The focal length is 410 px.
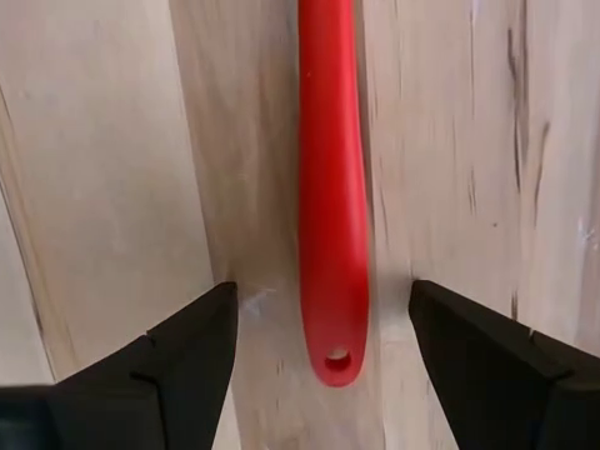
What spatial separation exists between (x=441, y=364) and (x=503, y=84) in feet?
0.221

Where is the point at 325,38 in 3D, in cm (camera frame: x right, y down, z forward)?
(0.5, -3.9, 8.4)

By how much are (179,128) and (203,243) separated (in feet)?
0.098

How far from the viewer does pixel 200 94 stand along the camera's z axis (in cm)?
9.7

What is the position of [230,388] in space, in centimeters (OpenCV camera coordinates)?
(-2.0, 4.7, 11.7)

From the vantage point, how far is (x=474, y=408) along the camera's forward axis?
0.254 feet

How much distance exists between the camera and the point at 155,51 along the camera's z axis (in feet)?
0.310

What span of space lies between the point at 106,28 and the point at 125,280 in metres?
0.063

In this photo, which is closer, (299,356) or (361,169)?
(361,169)

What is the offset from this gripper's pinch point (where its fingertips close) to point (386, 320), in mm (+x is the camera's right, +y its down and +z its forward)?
(15, 8, 3)

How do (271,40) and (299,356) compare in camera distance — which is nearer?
(271,40)

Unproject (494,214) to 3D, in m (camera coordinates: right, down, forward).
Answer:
(0.050, -0.003, 0.105)

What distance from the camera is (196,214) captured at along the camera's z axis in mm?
104

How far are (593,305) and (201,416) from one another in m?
0.107

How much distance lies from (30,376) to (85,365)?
0.017 meters

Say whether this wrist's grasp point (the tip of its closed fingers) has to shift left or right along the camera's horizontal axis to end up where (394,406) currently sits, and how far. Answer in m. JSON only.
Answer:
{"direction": "right", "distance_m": 0.019}

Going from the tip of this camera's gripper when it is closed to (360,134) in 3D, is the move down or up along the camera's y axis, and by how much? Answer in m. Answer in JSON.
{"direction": "up", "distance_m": 0.041}

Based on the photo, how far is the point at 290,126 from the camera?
0.325ft

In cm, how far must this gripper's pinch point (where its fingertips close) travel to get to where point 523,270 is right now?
5.2

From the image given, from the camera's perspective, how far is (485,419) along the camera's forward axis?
0.074m

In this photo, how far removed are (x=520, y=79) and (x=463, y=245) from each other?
0.043 metres

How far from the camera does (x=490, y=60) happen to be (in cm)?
9.6

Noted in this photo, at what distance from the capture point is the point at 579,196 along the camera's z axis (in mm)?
105

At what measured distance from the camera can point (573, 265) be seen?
10.9cm
